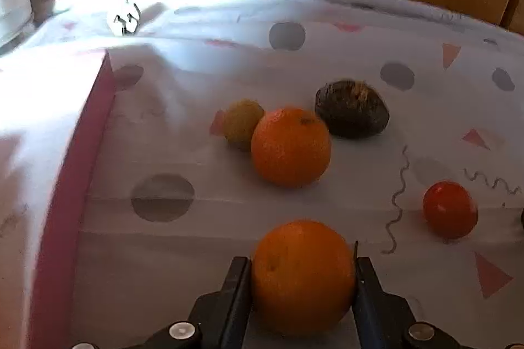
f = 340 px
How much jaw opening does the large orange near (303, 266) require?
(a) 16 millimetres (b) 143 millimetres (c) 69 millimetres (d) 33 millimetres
d
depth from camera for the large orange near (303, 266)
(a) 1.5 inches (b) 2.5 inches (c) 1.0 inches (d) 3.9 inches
d
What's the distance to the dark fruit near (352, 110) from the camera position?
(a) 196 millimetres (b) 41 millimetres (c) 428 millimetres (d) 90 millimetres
a
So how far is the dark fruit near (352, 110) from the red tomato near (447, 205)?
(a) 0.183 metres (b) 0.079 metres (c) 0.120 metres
b
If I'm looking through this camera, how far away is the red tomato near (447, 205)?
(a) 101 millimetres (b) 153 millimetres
b
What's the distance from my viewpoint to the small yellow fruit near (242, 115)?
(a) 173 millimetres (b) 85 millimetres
a
